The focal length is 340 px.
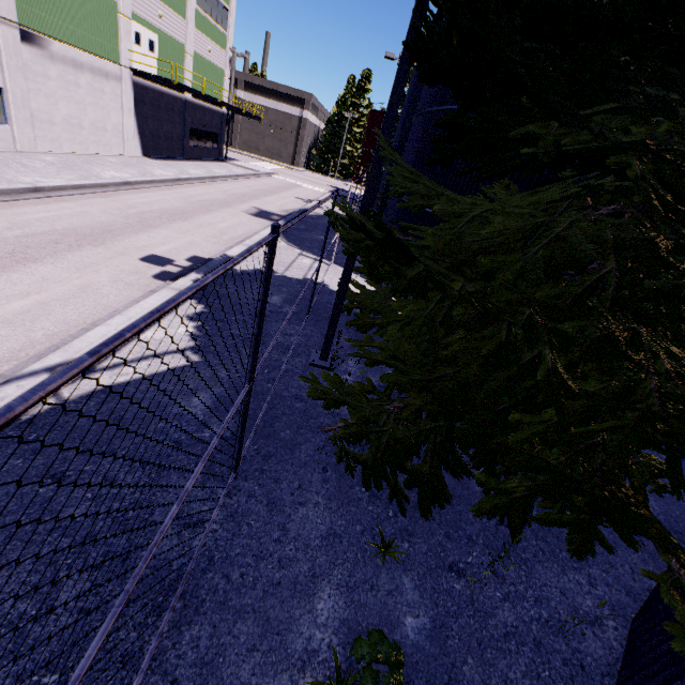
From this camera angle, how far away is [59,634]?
8.93ft

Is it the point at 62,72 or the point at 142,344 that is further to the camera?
the point at 62,72

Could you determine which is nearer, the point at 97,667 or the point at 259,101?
the point at 97,667

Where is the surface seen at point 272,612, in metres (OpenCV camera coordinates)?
(-0.66, 2.53, 3.21)

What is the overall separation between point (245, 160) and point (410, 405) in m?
53.8

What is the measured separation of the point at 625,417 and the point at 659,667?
2.24 m

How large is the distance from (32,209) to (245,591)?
1340 centimetres

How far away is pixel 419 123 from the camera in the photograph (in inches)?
529

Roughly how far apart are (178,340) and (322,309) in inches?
154

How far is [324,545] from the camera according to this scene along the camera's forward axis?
3885 millimetres

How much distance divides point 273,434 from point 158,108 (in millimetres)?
30922

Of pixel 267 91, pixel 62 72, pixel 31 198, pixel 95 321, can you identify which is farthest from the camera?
pixel 267 91

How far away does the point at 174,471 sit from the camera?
13.8ft

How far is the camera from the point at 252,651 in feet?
9.62

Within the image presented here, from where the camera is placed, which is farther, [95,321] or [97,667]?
[95,321]

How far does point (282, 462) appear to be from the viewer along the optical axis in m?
4.72

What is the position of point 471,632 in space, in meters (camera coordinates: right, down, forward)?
(1.32, 2.96, 3.51)

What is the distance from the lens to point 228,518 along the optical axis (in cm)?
386

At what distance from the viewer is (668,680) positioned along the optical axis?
282cm

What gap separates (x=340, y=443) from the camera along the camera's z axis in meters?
3.18

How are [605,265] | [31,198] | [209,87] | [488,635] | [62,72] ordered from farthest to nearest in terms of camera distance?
[209,87], [62,72], [31,198], [605,265], [488,635]

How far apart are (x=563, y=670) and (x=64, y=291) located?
32.6 feet

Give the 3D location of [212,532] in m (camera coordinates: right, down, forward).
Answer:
(-1.40, 2.05, 3.69)
